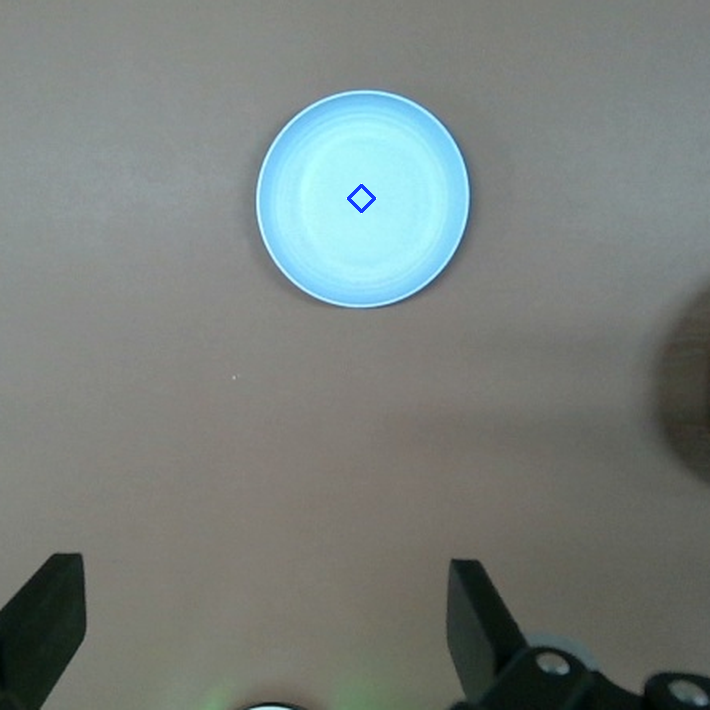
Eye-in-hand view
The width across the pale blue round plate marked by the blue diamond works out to 20.3 cm.
